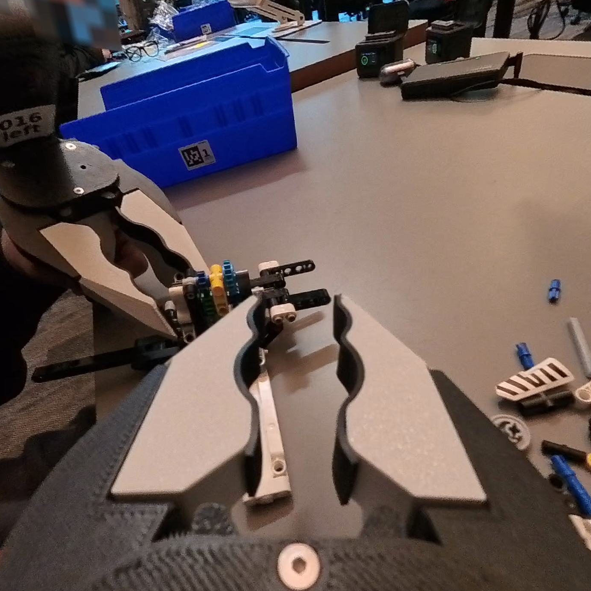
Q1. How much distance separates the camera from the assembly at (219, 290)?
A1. 204 millimetres

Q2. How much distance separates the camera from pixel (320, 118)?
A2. 568 millimetres

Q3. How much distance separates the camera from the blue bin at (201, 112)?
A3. 443 millimetres

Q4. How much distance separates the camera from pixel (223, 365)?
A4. 93 millimetres

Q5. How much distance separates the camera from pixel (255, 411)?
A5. 78 millimetres

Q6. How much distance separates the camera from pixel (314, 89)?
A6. 702 millimetres

